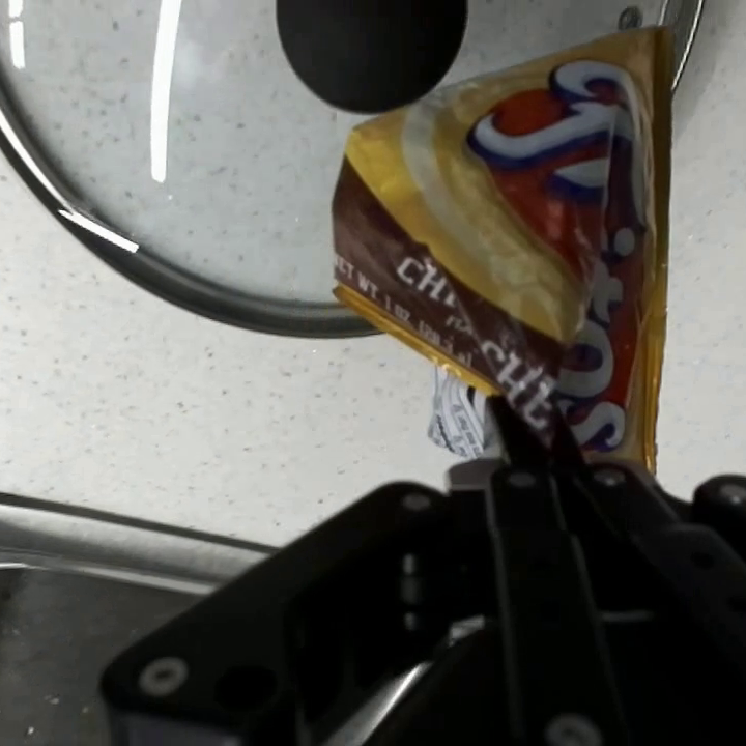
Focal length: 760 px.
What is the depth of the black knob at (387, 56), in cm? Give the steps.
True span: about 5.2 cm
Edge pixels: (287, 56), (455, 56)
Apparent span = 455 - 287 = 168 px
Distance from the camera = focal length * true span / apparent span = 760 * 5.2 / 168 = 23.5 cm
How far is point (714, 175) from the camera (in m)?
0.35
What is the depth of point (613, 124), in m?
0.15
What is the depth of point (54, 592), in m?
0.42
